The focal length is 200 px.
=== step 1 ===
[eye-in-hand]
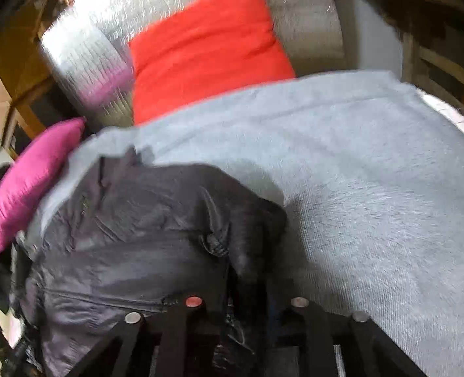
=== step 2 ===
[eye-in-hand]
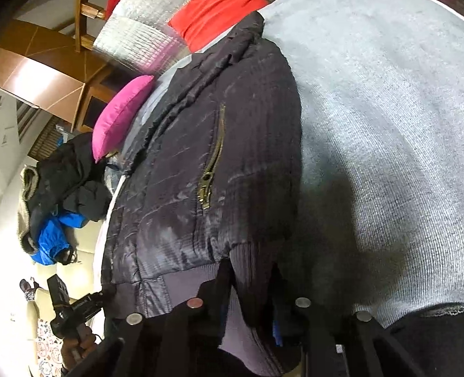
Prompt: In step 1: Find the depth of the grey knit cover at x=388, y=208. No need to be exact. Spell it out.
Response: Eleven centimetres.

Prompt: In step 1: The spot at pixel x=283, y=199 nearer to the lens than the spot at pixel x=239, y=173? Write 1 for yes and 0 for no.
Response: 1

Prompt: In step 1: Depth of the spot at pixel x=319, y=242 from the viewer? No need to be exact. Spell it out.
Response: Twelve centimetres.

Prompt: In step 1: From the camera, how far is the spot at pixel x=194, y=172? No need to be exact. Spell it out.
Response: Fifteen centimetres.

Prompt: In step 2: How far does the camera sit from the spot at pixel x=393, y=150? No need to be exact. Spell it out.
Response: Nine centimetres.

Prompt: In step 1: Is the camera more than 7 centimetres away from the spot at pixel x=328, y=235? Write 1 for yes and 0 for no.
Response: 1

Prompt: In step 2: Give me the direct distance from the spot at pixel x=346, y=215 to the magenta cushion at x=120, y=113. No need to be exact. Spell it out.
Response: Seventy-nine centimetres.

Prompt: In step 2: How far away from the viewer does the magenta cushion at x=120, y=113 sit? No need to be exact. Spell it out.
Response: Sixty-five centimetres.

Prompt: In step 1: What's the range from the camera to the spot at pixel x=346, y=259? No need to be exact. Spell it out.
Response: Eleven centimetres.

